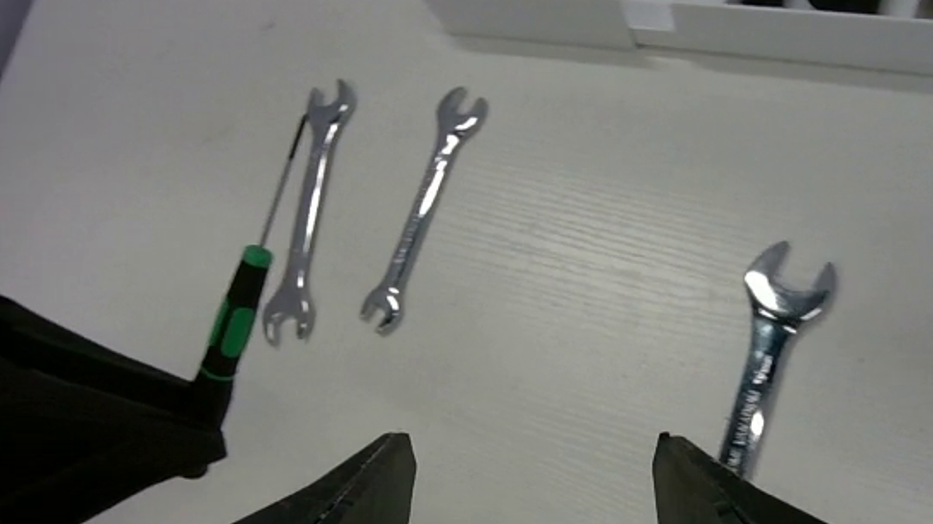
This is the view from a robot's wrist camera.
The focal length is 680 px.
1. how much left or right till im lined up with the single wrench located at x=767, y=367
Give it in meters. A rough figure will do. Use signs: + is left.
-0.11
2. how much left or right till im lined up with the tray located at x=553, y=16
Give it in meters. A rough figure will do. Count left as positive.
-0.01
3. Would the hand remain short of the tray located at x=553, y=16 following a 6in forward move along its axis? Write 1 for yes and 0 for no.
1
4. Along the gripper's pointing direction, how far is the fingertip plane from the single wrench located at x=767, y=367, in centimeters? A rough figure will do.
11
